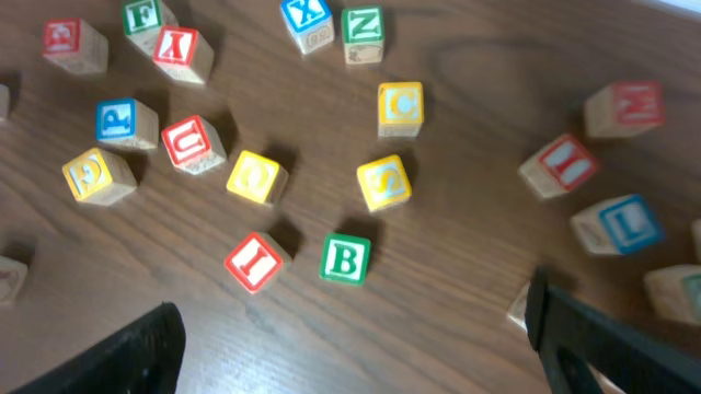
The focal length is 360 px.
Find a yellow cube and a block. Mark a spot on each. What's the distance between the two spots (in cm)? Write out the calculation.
Yellow cube: pixel (383, 180), depth: about 24.0 cm
Block: pixel (99, 174), depth: about 25.3 cm
Gap in the image plane: about 20.3 cm
Depth gap = 25.3 - 24.0 = 1.3 cm
Total distance = sqrt(gap in the image plane^2 + depth gap^2) = sqrt(20.3^2 + 1.3^2) = 20.3 cm
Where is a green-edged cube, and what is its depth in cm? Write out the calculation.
Position in the image: (362, 20)
Opposite edges: (343, 37), (383, 33)
Span in the image = sqrt((383 - 343)^2 + (37 - 33)^2) = 40 px
Real span: about 2.9 cm
Depth = focal length * real span / span in the image = 360 * 2.9 / 40 = 26.1 cm
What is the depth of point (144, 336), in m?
0.077
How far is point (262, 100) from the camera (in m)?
0.286
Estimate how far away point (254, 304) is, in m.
0.263
